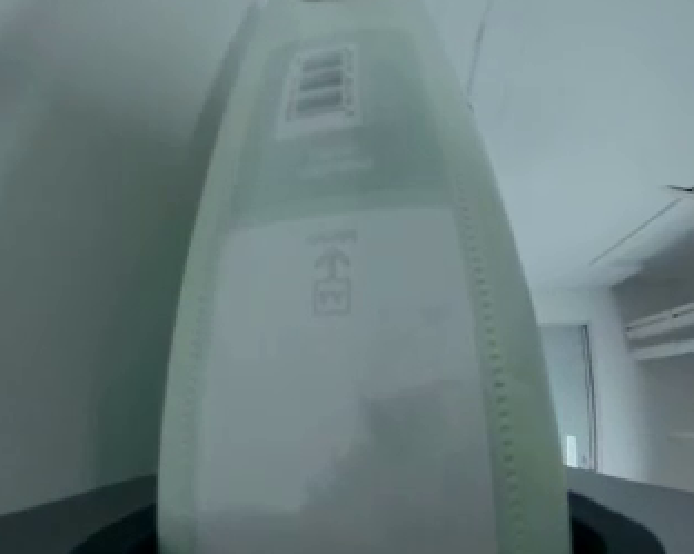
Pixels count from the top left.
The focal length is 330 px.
> Is the board at (339, 434) more than 0.1 metres from where the picture was taken? (yes/no)
No
> How far off is the spot at pixel (672, 243) from whoever took this picture, in meters? Reply in plain English.
1.388 metres or so.
> Which object has the greater depth, the spot at pixel (341, 252) or the spot at pixel (557, 188)? Reply in plain English.
The spot at pixel (557, 188), it's more distant.
> Estimate the camera's range to the spot at pixel (628, 365). Give it in meters. Reply in plain English.
1.882 metres.
